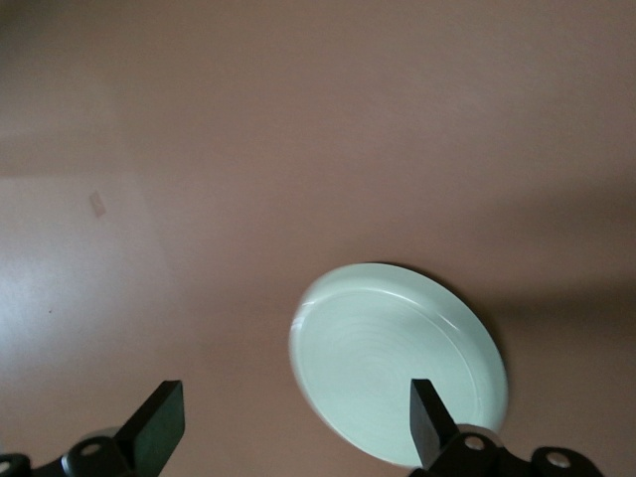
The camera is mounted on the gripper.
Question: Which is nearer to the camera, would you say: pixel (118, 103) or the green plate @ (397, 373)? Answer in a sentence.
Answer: Looking at pixel (118, 103) and the green plate @ (397, 373), what sits nearer the lens is the green plate @ (397, 373).

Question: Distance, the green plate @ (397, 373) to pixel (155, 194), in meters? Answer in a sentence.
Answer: The 3D distance between the green plate @ (397, 373) and pixel (155, 194) comes to 0.311 meters.

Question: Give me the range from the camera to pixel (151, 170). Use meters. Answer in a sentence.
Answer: Pixel (151, 170) has a depth from the camera of 0.415 meters.

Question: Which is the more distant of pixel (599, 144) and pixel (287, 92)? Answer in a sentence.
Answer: Between pixel (599, 144) and pixel (287, 92), the object deeper in the scene is pixel (287, 92).

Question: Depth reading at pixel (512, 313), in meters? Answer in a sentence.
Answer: From the viewpoint of this photo, pixel (512, 313) is 0.264 meters away.

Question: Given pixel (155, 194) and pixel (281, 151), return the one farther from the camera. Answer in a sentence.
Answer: Seen from the camera, of pixel (155, 194) and pixel (281, 151) the further one is pixel (155, 194).

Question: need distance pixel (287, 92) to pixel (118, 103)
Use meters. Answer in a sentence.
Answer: The actual distance between pixel (287, 92) and pixel (118, 103) is close to 0.221 meters.

